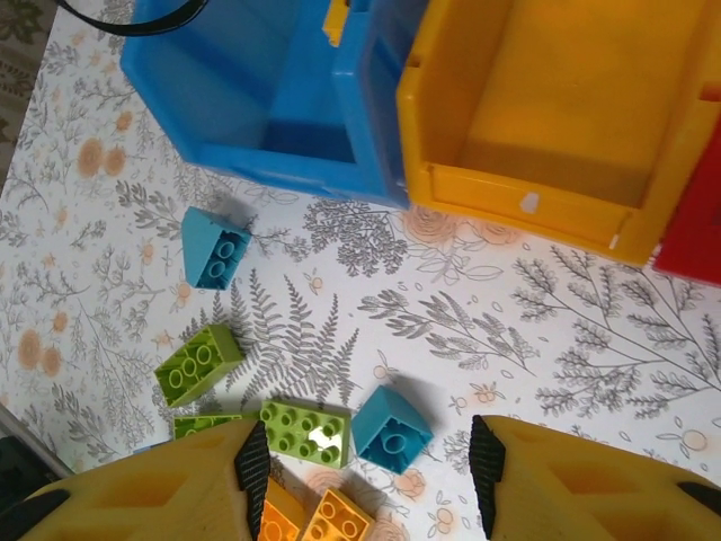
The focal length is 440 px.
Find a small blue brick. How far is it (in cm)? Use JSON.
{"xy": [392, 428], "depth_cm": 24.3}
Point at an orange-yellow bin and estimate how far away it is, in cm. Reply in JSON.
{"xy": [518, 192], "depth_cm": 20.5}
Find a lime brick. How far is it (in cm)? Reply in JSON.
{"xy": [304, 434], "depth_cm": 28.0}
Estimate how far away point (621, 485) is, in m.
0.066
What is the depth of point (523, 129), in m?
0.247
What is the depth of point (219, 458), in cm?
7.2
